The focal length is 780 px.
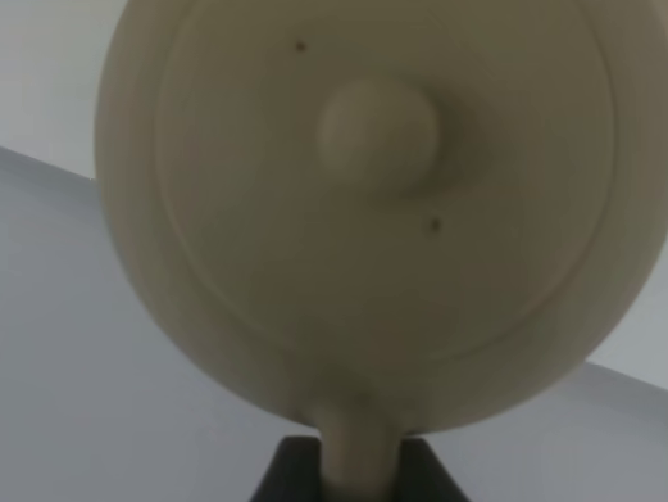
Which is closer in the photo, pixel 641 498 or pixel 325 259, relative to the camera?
pixel 325 259

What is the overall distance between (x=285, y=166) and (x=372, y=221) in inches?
0.56

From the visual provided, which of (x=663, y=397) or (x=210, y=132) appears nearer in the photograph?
(x=210, y=132)

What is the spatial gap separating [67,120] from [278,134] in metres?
0.328

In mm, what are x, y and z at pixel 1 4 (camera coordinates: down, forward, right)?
(-119, 380, -160)

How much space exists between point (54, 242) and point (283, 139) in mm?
361

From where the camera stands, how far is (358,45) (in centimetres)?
10.7

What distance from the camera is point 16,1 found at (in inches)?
14.86

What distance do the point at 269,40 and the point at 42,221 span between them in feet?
1.195

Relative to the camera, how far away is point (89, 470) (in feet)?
1.367

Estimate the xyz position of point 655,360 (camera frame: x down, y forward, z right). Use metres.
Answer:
(0.059, 0.422, 0.173)

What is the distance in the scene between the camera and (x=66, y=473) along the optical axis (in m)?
0.414

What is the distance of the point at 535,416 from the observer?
450 millimetres

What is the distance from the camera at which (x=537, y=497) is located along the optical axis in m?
0.441

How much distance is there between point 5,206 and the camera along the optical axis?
43.8 cm

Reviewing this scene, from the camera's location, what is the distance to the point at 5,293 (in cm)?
43.0

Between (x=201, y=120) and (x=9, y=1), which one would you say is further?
(x=9, y=1)
